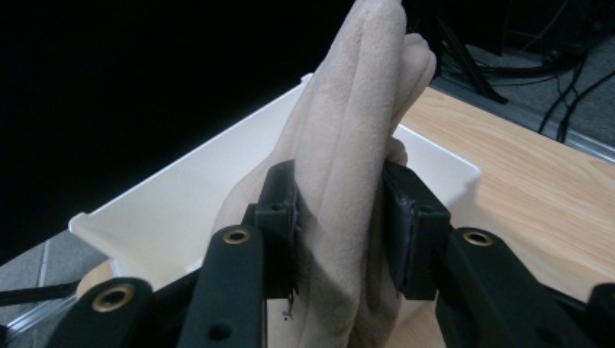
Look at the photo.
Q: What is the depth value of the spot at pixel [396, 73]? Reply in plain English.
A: The depth is 82 mm.
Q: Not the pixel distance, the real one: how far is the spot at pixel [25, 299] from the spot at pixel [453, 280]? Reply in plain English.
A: Somewhere around 1562 mm.
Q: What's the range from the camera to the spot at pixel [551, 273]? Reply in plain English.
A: The spot at pixel [551, 273] sits about 285 mm away.
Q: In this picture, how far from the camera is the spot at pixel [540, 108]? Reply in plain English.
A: I'd say 1198 mm.
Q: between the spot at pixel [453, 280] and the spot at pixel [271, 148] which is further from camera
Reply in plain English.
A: The spot at pixel [271, 148] lies farther out.
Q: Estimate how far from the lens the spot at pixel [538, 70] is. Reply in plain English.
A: Looks like 1300 mm.
